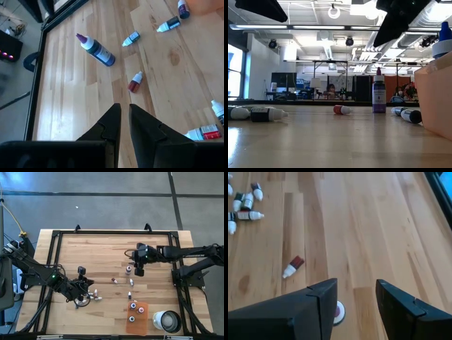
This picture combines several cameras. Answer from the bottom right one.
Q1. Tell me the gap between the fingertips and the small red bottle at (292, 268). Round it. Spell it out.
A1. twenty centimetres

